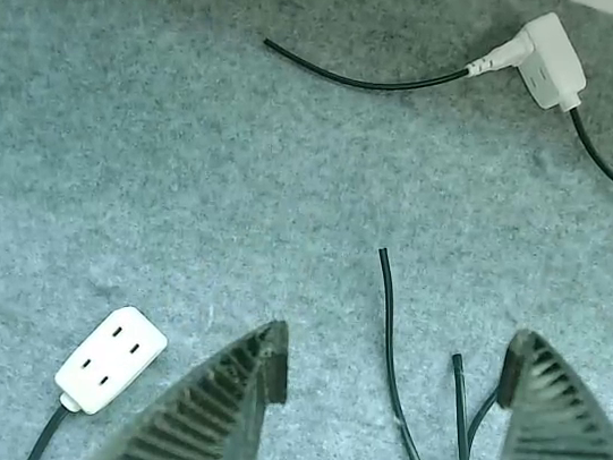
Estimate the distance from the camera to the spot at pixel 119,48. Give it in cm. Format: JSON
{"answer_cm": 30.3}
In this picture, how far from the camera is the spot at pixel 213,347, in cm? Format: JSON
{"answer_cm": 28.0}
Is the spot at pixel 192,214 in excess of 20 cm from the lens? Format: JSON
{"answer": true}
